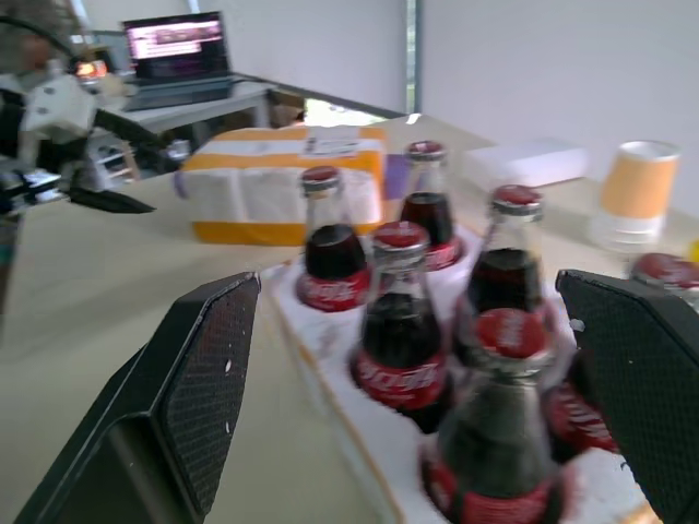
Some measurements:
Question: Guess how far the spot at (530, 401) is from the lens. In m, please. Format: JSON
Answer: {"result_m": 0.150}

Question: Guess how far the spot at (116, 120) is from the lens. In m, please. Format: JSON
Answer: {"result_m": 0.385}

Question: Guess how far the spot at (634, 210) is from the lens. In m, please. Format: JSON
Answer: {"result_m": 0.464}

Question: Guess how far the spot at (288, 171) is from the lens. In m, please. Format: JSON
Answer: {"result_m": 0.490}

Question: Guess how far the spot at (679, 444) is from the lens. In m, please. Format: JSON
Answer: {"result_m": 0.065}

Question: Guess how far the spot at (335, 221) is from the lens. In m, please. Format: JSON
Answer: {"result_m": 0.288}

